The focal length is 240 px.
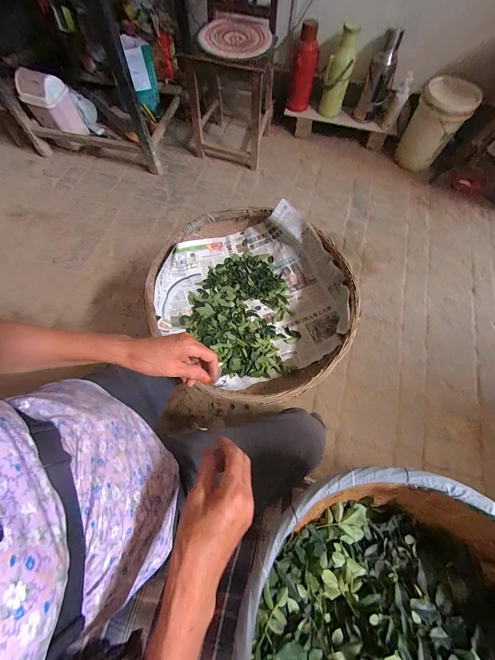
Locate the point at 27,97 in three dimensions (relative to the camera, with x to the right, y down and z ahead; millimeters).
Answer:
(-1165, -1234, 1254)

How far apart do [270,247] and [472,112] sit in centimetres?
149.0

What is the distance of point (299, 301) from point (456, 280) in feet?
3.583

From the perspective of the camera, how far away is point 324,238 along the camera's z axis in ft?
2.337

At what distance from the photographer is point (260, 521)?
419 mm

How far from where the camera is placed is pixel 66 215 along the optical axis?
1382 mm

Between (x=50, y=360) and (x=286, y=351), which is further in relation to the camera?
(x=286, y=351)

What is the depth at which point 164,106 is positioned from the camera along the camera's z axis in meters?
1.612

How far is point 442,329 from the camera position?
121.5 centimetres

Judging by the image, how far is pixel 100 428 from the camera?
289 millimetres

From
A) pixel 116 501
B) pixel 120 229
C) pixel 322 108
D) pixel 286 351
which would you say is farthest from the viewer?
pixel 322 108

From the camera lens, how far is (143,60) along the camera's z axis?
4.152 feet

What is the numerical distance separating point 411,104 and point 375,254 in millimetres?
909

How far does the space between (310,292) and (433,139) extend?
1449 millimetres

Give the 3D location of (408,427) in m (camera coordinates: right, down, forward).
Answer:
(0.695, 0.424, 1.023)

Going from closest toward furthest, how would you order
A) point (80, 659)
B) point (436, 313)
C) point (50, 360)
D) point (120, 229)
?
point (50, 360) → point (80, 659) → point (436, 313) → point (120, 229)

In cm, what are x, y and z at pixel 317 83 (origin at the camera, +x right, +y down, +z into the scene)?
(42.1, -148.0, 142.1)

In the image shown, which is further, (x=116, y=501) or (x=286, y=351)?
(x=286, y=351)

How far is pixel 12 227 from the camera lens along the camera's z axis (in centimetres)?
131.4

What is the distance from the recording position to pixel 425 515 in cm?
37.3

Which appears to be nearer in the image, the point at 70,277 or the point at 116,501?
the point at 116,501

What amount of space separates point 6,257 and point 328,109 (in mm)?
2133

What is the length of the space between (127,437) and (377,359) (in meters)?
1.181
